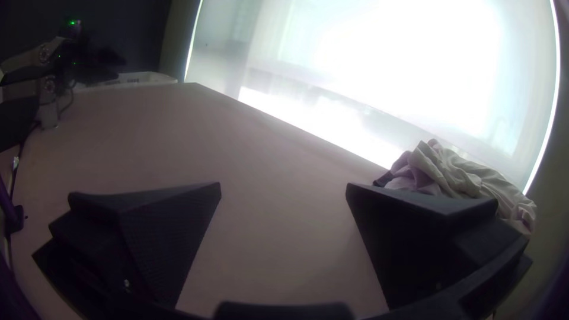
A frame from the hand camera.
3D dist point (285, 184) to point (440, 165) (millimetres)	278
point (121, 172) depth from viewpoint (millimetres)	243
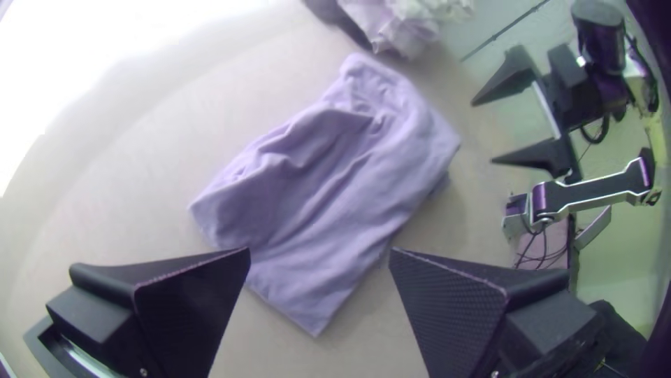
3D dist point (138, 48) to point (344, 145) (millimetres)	321
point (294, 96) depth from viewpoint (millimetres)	283
